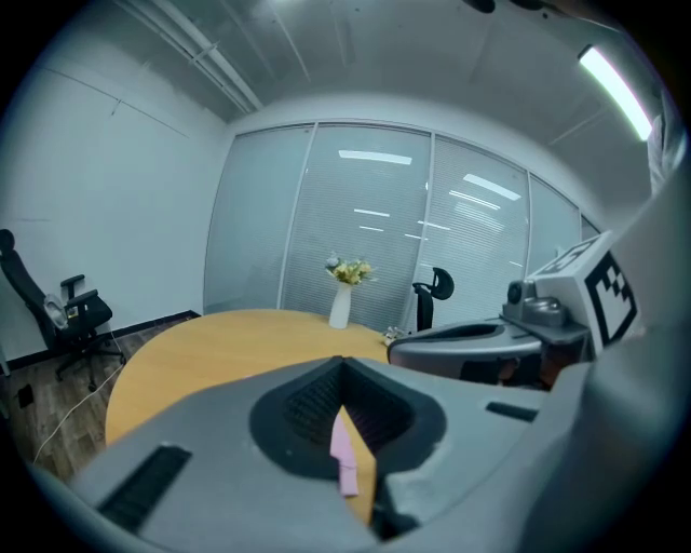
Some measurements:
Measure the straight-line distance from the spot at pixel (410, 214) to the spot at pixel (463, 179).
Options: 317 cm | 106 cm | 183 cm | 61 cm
61 cm

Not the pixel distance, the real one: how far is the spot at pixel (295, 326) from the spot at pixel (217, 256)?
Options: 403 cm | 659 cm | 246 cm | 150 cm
150 cm

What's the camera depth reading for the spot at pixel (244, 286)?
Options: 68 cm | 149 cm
149 cm

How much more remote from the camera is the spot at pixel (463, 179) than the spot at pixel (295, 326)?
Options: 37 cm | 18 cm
37 cm

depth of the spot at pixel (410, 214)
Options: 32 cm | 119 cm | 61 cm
119 cm

